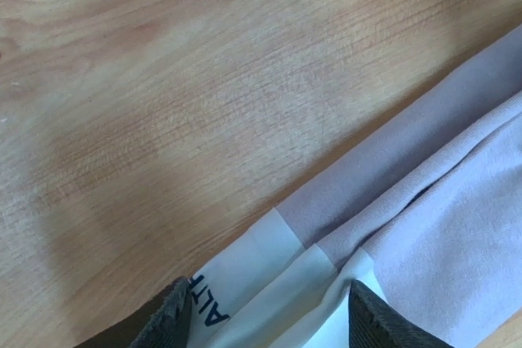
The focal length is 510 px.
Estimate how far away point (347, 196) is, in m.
0.154
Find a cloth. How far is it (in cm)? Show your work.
Pixel: (452, 218)
Opposite edges: (375, 133), (502, 322)
Size in the image = √((502 - 375)² + (322 - 133)²) = 228 px
True size ≈ 7.7 cm
Depth = focal length × true size / size in the image = 510 × 7.7 / 228 = 17.2 cm
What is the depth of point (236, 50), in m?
0.143
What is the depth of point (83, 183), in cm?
14.1
